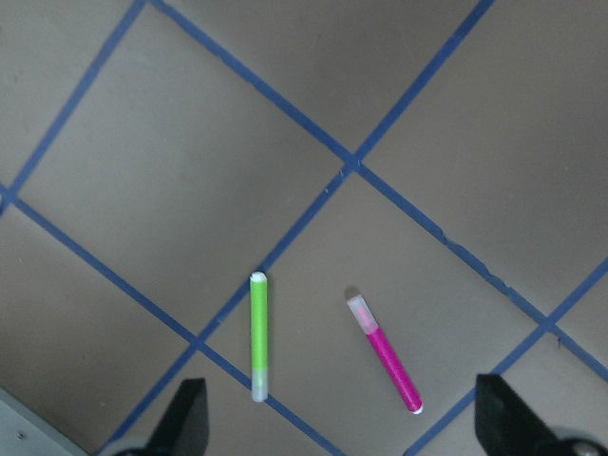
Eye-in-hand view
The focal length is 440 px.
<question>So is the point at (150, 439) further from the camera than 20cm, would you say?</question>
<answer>no</answer>
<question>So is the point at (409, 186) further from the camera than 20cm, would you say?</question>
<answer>yes</answer>
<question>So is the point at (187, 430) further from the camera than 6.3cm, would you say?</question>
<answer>yes</answer>
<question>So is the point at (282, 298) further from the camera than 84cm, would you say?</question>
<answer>no</answer>
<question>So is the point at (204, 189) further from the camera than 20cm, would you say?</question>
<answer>yes</answer>
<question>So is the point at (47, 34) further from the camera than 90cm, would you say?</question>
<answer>no</answer>
